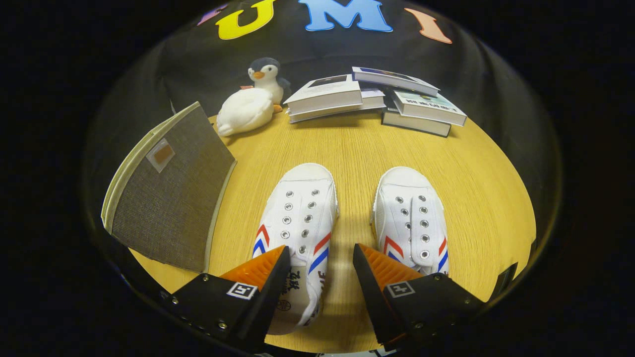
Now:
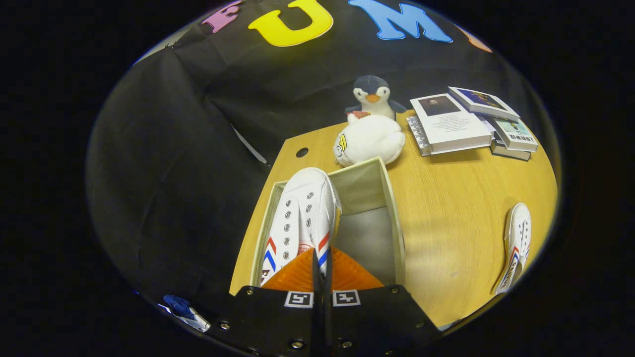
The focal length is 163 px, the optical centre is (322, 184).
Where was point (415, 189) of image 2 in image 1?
[263, 150]
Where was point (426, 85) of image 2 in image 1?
[342, 71]
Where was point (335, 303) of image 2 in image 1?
on the gripper
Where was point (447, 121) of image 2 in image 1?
[320, 87]
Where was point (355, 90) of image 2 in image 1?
[249, 70]
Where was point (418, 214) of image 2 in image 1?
[252, 172]
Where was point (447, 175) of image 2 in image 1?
[304, 137]
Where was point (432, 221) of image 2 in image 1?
[261, 179]
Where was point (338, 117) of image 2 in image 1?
hidden
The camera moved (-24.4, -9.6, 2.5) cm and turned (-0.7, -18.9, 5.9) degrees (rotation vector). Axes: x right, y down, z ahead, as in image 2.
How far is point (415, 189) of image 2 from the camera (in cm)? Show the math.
In image 1: (263, 150)
Lens distortion: too large to triangulate
Depth by eye: about 33.9 cm
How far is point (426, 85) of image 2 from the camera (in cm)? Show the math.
In image 1: (342, 71)
Lens distortion: too large to triangulate
Depth by eye: about 44.5 cm
